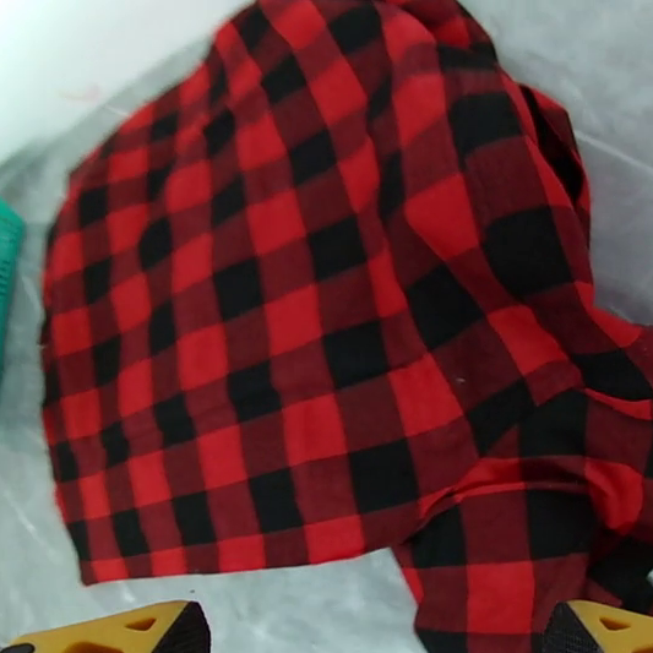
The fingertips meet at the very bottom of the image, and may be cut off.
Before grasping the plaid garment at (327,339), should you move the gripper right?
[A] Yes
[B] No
B

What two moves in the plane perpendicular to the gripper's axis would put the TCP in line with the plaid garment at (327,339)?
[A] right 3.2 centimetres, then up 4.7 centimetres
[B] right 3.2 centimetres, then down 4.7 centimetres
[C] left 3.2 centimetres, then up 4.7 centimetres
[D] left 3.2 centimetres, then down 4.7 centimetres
D

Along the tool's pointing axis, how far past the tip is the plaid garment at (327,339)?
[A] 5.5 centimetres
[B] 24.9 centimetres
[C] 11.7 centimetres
B

